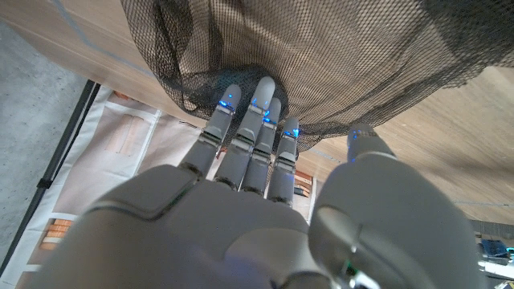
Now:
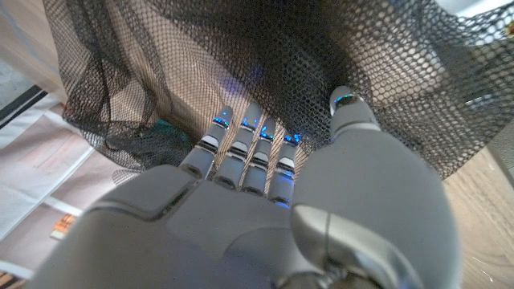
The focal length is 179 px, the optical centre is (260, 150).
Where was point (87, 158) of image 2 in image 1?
[152, 136]
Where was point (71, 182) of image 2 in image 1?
[147, 159]
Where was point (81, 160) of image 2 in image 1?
[148, 139]
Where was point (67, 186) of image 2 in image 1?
[146, 163]
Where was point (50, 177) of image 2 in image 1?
[131, 158]
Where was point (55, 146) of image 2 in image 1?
[124, 131]
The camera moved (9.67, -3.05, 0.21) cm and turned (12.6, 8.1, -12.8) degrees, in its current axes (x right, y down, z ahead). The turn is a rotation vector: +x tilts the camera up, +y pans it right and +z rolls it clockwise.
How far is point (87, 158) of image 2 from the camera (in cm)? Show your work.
Same point in image 1: (152, 136)
Lens distortion: small
With the camera's turn undone = (152, 136) rotated by (-12.6, -8.1, 12.8) degrees = (117, 147)
Disparity in x = 117 − 87 = 30 px
Pixels from centre = 117 − 260 = -143 px
Depth = (focal length × move right − pixels from centre × move ahead) / disparity = (179 × 9.67 − (-143) × 0.21) / 30 = (1730.93 − (-30.03)) / 30 = 1760.96 / 30 = 58.7 cm
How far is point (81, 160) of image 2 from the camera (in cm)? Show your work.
Same point in image 1: (148, 139)
Lens distortion: small
With the camera's turn undone = (148, 139) rotated by (-12.6, -8.1, 12.8) degrees = (111, 149)
Disparity in x = 111 − 81 = 30 px
Pixels from centre = 111 − 260 = -149 px
Depth = (focal length × move right − pixels from centre × move ahead) / disparity = (179 × 9.67 − (-149) × 0.21) / 30 = (1730.93 − (-31.29)) / 30 = 1762.22 / 30 = 58.7 cm
